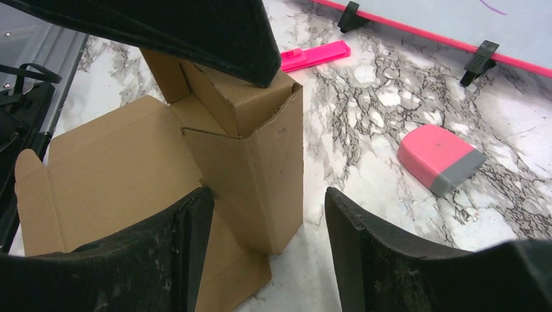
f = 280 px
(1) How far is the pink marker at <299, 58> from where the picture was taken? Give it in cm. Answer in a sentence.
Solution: From the viewpoint of this photo, the pink marker at <299, 58> is 31.9 centimetres away.
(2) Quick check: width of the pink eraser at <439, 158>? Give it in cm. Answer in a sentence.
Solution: The pink eraser at <439, 158> is roughly 5.2 centimetres across.
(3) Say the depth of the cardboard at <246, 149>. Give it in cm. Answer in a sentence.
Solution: In this image, the depth of the cardboard at <246, 149> is roughly 10.7 centimetres.
